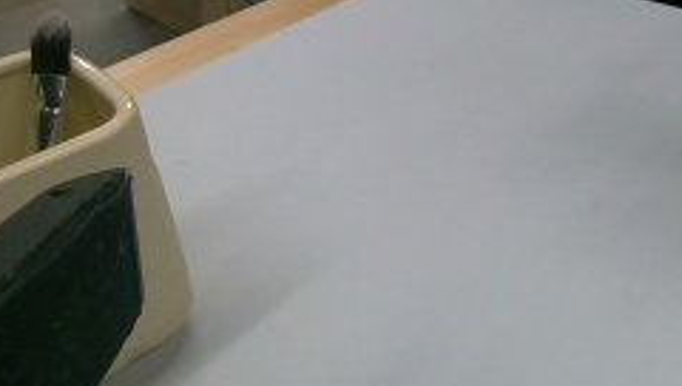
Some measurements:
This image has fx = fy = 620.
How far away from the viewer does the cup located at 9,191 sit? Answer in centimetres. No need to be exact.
18cm.

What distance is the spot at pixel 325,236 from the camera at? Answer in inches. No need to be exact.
12in.

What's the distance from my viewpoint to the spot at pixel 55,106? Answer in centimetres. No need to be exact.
24cm.

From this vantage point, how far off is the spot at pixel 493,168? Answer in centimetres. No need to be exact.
34cm.

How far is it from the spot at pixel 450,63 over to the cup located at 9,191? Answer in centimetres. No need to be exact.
32cm.

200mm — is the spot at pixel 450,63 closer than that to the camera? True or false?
False.

